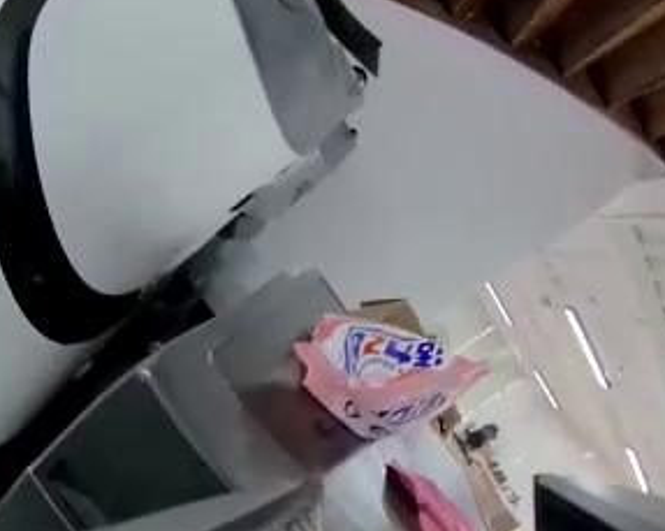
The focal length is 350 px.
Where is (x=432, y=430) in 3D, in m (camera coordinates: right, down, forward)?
(0.206, 0.358, 0.681)

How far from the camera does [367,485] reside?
0.929ft

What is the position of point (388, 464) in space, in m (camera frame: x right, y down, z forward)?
(0.055, 0.226, 0.354)

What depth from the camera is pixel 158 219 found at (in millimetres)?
389

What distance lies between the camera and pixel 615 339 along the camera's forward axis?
270.5 cm

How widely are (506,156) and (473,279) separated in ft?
1.91

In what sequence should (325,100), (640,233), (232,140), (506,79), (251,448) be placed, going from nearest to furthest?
(251,448)
(232,140)
(325,100)
(506,79)
(640,233)

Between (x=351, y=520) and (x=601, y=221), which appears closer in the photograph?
(x=351, y=520)

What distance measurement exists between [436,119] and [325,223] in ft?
2.13

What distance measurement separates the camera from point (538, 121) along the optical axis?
134.9 centimetres

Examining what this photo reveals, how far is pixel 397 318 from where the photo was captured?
1108 millimetres

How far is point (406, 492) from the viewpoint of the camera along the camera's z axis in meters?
0.34

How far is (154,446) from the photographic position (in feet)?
0.57

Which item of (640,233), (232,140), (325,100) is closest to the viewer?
(232,140)

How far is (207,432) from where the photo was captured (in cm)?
17.9

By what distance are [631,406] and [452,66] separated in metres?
4.15

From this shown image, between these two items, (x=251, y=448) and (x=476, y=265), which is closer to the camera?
(x=251, y=448)

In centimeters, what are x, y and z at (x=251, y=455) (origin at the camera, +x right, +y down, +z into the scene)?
(-5.2, 11.0, 19.3)

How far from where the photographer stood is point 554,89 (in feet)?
4.29

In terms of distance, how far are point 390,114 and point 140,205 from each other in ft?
4.21

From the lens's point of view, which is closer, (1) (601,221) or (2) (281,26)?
(2) (281,26)

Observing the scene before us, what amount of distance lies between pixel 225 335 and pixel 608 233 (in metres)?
2.54

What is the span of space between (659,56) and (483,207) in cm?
94.3
